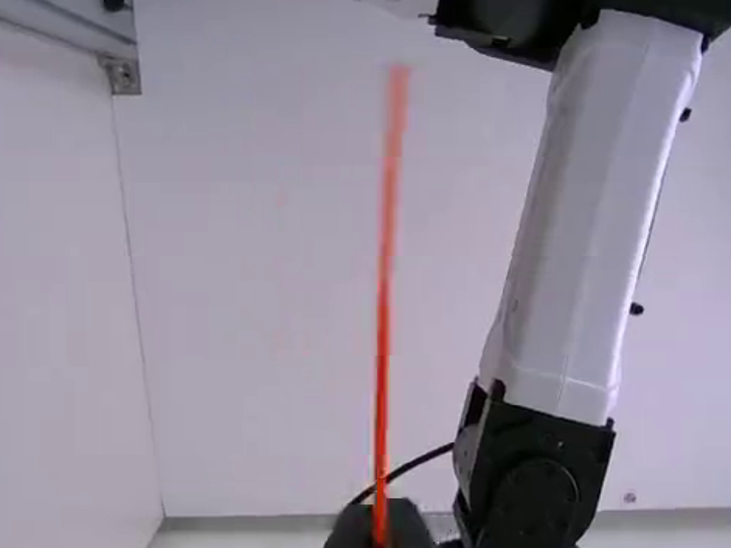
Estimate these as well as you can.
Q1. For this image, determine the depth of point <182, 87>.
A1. 30.9 inches

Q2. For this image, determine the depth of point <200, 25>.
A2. 30.4 inches

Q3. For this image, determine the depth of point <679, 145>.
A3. 31.1 inches

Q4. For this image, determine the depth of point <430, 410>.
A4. 34.2 inches

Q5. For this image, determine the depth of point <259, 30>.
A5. 30.4 inches

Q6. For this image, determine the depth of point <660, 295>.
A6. 32.7 inches

